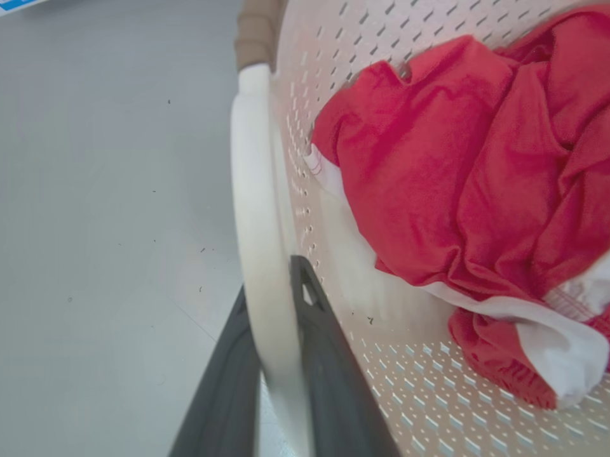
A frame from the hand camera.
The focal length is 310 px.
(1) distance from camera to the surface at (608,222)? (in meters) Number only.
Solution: 0.144
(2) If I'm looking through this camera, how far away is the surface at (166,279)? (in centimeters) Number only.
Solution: 23.3
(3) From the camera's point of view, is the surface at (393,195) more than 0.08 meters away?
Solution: Yes
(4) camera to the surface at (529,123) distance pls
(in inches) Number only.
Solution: 6.5
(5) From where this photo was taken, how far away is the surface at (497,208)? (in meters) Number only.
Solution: 0.178
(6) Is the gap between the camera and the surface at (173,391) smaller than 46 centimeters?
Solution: Yes
